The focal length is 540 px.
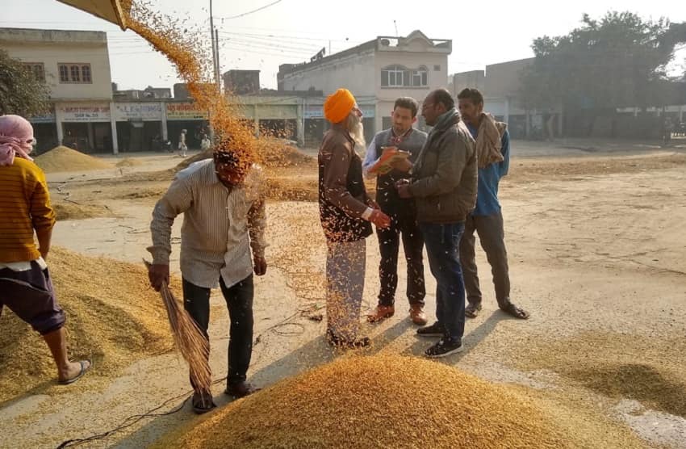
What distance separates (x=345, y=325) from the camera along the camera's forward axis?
12.9ft

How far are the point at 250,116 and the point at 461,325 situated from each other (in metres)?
2.05

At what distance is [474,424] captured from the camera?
7.86ft

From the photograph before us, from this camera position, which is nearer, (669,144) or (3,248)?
(3,248)

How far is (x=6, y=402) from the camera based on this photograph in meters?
3.30

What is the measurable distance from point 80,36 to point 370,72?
1764 cm

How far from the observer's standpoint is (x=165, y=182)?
1752 centimetres

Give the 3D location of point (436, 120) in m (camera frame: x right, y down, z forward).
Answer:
(0.66, -0.73, 3.84)

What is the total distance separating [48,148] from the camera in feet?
103

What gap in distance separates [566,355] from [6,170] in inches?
149

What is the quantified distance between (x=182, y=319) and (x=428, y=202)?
186 cm

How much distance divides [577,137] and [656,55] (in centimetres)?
729

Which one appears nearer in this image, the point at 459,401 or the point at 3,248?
the point at 459,401

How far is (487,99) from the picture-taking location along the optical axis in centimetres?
4219

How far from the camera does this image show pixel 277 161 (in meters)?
3.65

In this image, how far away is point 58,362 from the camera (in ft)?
11.4

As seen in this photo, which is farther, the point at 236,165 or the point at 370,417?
the point at 236,165

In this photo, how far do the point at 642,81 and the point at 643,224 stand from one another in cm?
3156

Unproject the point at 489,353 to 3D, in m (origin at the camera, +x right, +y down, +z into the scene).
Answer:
(1.05, 0.92, 3.88)

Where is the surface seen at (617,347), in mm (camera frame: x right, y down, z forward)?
(1945, 871, 3850)

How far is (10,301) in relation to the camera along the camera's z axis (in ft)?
10.7

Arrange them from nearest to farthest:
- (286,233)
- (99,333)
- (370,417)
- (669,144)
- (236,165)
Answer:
(370,417), (236,165), (99,333), (286,233), (669,144)

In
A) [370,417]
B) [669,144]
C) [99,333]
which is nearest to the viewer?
[370,417]
